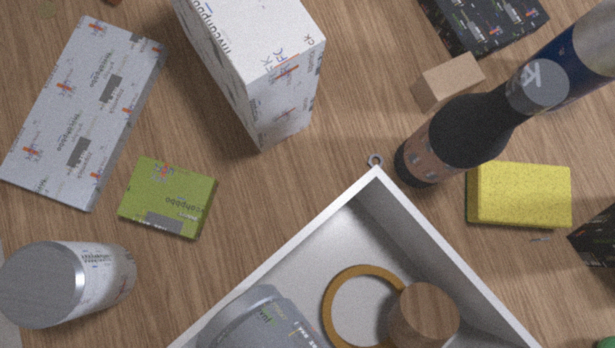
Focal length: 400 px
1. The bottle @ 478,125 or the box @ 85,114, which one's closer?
bottle
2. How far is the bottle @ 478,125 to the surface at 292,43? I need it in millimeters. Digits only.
146
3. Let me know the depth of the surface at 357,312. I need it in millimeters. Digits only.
432
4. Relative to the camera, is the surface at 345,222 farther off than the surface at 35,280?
Yes
